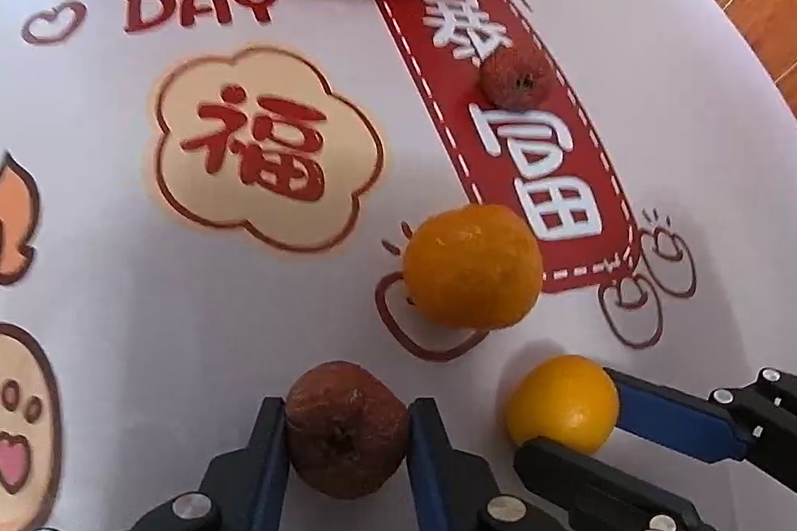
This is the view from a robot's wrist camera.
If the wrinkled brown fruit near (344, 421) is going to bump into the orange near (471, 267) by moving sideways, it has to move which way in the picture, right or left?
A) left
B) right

B

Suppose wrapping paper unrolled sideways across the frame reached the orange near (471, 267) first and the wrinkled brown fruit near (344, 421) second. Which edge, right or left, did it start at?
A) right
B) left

A

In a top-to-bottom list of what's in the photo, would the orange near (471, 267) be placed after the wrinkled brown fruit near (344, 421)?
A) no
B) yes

A

